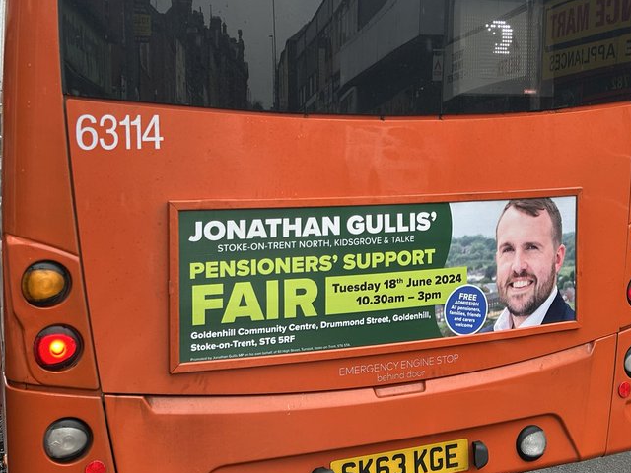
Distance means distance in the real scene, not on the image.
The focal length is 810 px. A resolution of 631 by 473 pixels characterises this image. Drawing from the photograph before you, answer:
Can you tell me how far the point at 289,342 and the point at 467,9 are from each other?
4.69 feet

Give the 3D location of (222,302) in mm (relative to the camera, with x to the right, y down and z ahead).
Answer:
(-316, 221, 2833)

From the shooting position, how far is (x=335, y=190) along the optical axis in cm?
291

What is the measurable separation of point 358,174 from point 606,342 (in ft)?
4.51

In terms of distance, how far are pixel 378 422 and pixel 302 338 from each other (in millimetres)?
436

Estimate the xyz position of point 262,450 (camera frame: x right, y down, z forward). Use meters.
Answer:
(-0.18, 0.74, 2.91)

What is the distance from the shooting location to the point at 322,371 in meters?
3.00

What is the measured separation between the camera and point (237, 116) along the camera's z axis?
2.78 m

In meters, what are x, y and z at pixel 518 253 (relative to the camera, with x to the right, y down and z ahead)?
(0.81, 0.07, 3.22)

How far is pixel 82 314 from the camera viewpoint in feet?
8.96

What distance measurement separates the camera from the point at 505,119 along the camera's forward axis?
314 centimetres

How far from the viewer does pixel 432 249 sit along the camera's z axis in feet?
10.1

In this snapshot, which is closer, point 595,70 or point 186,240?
point 186,240

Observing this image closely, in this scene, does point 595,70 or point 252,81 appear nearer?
point 252,81

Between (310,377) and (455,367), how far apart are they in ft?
1.97

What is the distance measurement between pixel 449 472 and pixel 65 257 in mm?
1647

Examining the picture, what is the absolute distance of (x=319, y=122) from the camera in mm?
2873

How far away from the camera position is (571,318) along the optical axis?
10.9 feet

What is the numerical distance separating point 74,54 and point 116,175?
16.3 inches

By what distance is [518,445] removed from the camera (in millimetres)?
3300
